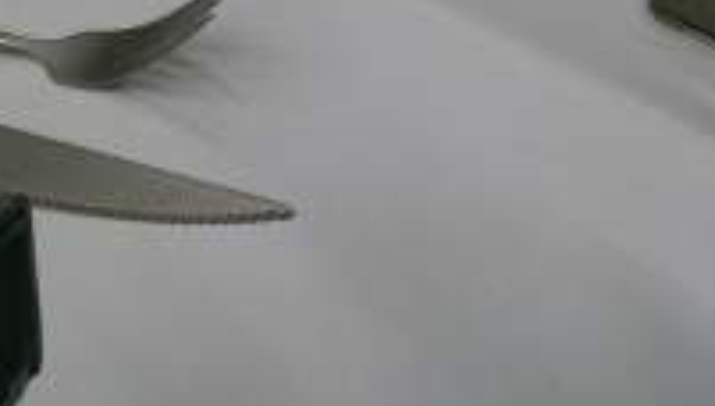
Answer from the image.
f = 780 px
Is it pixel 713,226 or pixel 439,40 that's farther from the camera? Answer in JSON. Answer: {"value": "pixel 439,40"}
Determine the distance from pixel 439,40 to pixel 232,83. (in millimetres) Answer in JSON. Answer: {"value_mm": 57}
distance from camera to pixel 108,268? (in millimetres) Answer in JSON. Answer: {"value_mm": 167}
